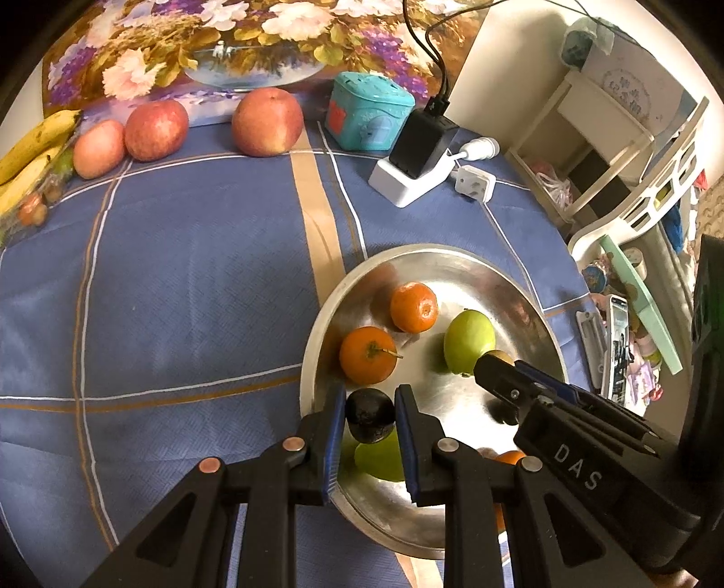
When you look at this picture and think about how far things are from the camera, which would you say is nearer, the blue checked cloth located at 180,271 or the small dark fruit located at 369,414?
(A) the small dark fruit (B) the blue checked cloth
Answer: A
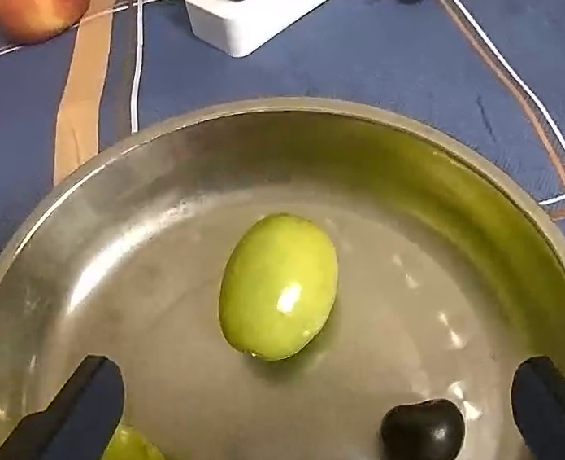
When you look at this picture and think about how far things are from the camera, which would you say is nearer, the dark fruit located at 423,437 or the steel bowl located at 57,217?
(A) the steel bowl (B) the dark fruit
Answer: B
